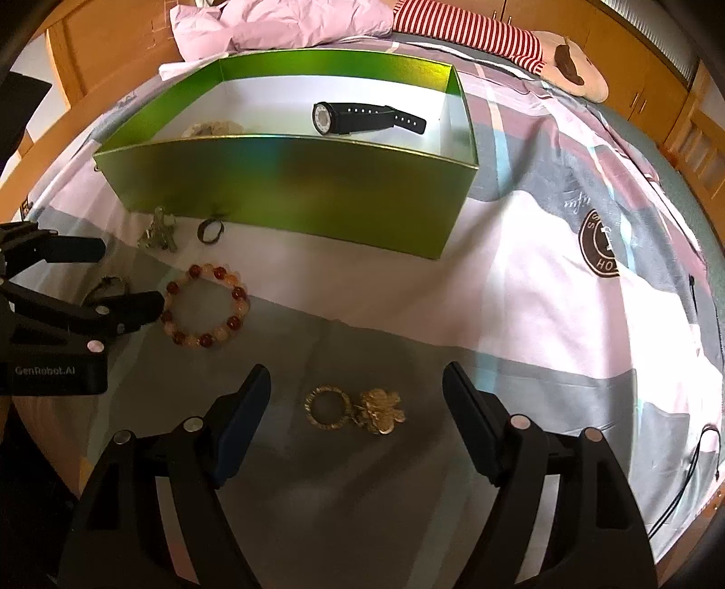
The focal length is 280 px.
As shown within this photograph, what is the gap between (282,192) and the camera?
0.144 metres

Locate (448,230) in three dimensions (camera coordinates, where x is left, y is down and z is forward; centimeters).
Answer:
(-4.9, -3.4, 14.4)

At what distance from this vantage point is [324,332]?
5.68 inches

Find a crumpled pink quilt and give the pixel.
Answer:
(290,22)

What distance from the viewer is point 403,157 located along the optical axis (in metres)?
0.110

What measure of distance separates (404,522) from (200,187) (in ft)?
0.724

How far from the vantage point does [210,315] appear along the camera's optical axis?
14.5 centimetres

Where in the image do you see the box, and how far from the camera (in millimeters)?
(290, 190), 141 millimeters

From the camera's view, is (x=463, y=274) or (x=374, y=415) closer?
(x=374, y=415)

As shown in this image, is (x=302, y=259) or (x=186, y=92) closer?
(x=302, y=259)

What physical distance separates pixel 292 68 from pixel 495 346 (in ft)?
1.080

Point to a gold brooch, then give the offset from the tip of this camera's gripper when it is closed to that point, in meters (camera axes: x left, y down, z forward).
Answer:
[356,410], offset (0.002, 0.019, -0.003)

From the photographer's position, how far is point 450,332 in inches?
5.76

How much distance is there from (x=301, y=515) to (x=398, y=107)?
0.352 m

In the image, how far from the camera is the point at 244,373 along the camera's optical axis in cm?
13.2

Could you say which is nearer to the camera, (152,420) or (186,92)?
(152,420)

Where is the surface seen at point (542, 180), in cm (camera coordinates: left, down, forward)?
(-16.1, -10.0, 19.1)

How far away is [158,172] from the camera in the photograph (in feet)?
0.452

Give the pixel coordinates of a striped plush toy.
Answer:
(538, 54)

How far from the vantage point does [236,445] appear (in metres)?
0.073
